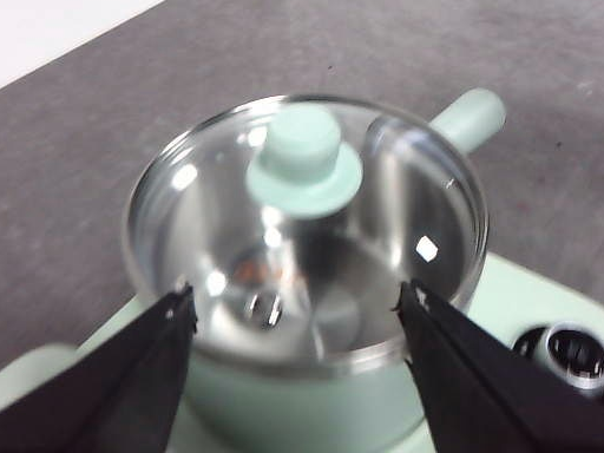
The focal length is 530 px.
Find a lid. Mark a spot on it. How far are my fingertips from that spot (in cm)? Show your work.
Where the fingertips would meet: at (303, 299), depth ≈ 12.3 cm
Lid: at (294, 208), depth ≈ 21.7 cm
Forward = object depth - fingertip depth = 21.7 - 12.3 = 9.4 cm
Right of the fingertips ≈ -0.3 cm
Down from the fingertips ≈ -1.4 cm
Straight-line distance = √(forward² + right² + down²) = √(9.4² + (-0.3)² + (-1.4)²) = 9.5 cm
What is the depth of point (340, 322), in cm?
29.1
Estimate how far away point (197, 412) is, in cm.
23.6
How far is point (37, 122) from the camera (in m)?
0.545
